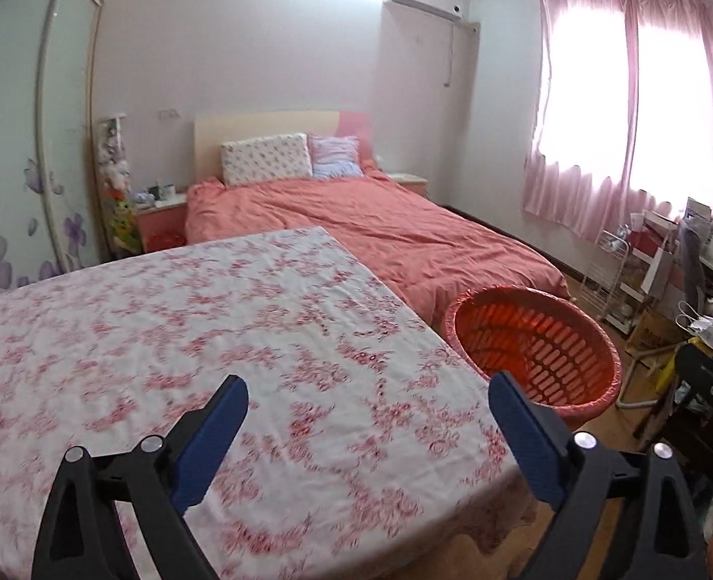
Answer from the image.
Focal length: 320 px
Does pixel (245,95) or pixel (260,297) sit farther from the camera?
Pixel (245,95).
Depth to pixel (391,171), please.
2.99 m.
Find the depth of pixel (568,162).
2.02 m.
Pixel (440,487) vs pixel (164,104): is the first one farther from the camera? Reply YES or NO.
NO.
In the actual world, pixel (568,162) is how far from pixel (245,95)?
2.67 m.
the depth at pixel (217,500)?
0.18 m.
